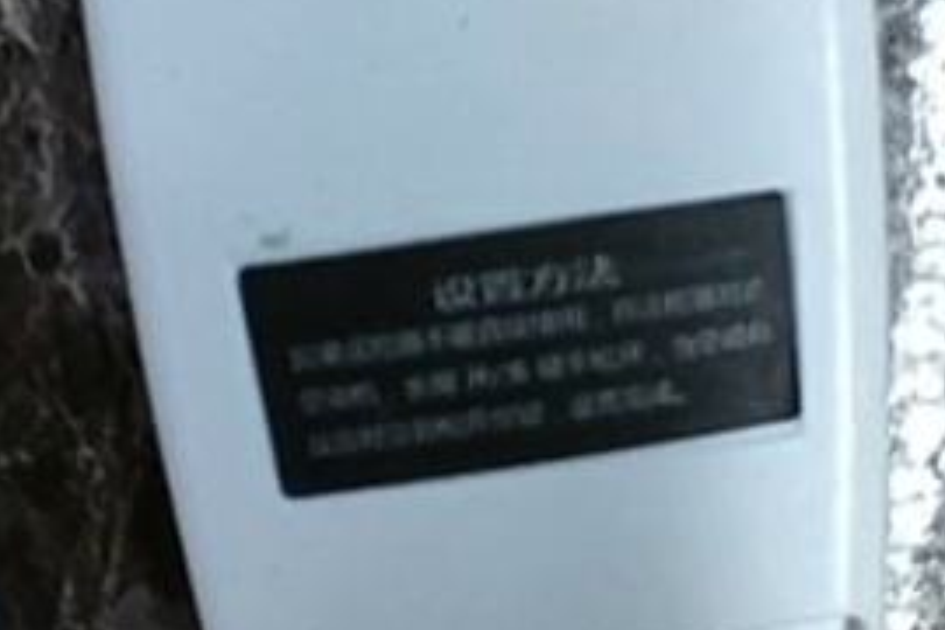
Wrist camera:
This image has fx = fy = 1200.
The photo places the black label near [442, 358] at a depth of 8.0 centimetres.
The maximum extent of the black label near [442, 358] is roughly 3.7 centimetres.
